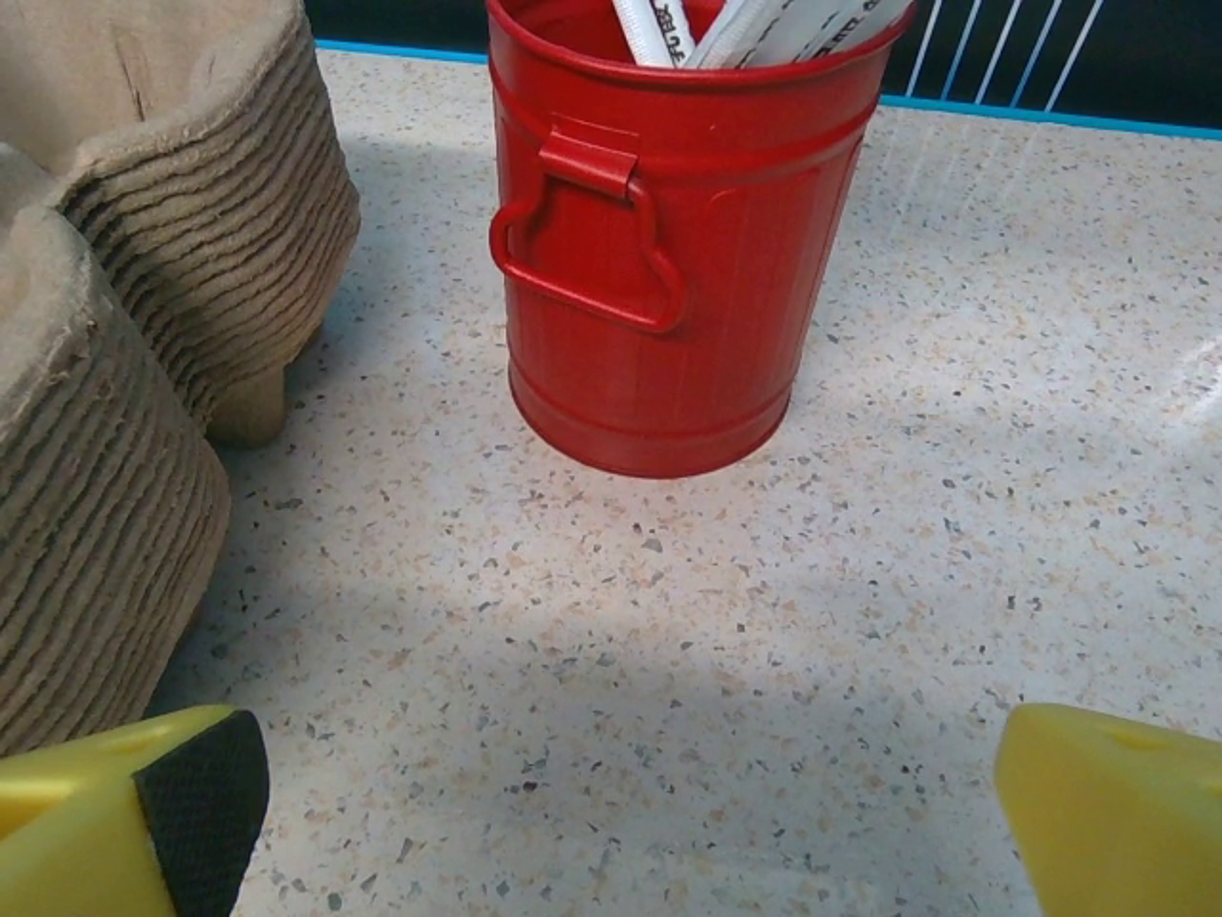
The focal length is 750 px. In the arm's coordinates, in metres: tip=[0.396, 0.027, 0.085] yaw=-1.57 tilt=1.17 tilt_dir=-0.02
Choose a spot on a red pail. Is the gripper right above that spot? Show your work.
Red pail: pixel (669, 249)
Spot straight below the gripper: (606, 882)
Error right in the picture: about 0.010 m
Error up in the picture: about 0.100 m
Picture right, in the arm's axes = (cos(yaw), sin(yaw)) = (cos(-1.57), sin(-1.57)) = (0.001, -1.000)
Picture up, in the arm's axes = (-sin(yaw), cos(yaw)) = (1.000, 0.001)
Move = error right * picture right + error up * picture up = 0.010 * (0.001, -1.000) + 0.100 * (1.000, 0.001) = (0.100, -0.010) m
Goal = tip + move = (0.396, 0.027) + (0.100, -0.010) = (0.496, 0.017) m
Distance to move = sqrt(0.100^2 + (-0.010)^2) = 0.100 m
Lined up (within 0.02 m)? 0.100 >= 0.02, so no
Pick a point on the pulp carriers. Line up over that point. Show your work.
Pulp carriers: pixel (115, 344)
Spot straight below the gripper: (606, 882)
Error right in the picture: about -0.079 m
Error up in the picture: about 0.054 m
Picture right, in the arm's axes = (cos(yaw), sin(yaw)) = (cos(-1.57), sin(-1.57)) = (0.001, -1.000)
Picture up, in the arm's axes = (-sin(yaw), cos(yaw)) = (1.000, 0.001)
Move = error right * picture right + error up * picture up = -0.079 * (0.001, -1.000) + 0.054 * (1.000, 0.001) = (0.054, 0.079) m
Goal = tip + move = (0.396, 0.027) + (0.054, 0.079) = (0.450, 0.106) m
Distance to move = sqrt(0.054^2 + 0.079^2) = 0.096 m
Lined up before the move (within 0.02 m)? 0.096 >= 0.02, so no
